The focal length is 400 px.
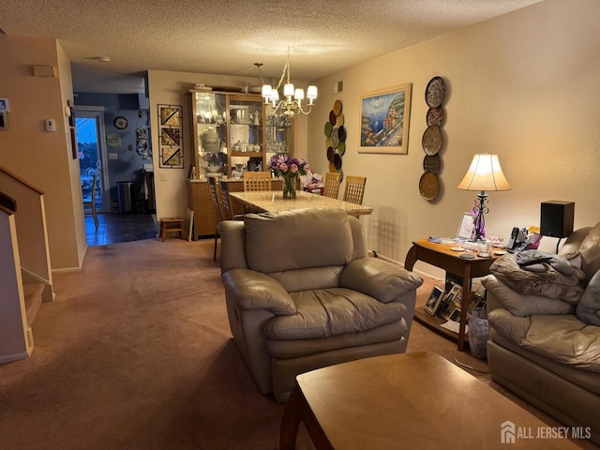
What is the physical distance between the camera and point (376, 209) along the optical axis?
16.8 feet

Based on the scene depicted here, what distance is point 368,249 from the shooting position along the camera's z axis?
17.5 feet

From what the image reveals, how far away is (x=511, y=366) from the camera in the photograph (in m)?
2.24

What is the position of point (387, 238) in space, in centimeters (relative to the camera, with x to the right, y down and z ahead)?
(109, 17, 498)

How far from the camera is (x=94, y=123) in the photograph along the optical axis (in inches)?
348

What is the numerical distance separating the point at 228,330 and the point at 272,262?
0.84 m

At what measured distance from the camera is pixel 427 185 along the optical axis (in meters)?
4.14

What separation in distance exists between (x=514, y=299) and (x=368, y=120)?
3.37 m

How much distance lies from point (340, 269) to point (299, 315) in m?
0.71

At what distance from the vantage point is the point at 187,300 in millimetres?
3695

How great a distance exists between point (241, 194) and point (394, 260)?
2030 millimetres

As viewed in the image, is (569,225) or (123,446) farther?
(569,225)

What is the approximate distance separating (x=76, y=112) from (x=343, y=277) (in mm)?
7953

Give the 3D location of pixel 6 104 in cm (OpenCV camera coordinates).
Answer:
(-296, -121, 404)

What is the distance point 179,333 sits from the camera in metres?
3.04

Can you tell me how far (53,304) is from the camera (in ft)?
11.8

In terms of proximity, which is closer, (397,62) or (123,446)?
(123,446)

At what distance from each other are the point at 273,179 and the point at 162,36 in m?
2.86

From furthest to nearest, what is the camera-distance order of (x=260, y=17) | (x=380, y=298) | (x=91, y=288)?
(x=91, y=288) > (x=260, y=17) > (x=380, y=298)

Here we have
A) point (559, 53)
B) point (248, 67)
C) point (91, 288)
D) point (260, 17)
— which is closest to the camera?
point (559, 53)

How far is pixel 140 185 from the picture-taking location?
8.83 metres

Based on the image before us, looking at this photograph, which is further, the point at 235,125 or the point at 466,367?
the point at 235,125

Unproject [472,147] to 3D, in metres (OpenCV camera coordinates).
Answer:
(1.56, -0.70, 3.63)
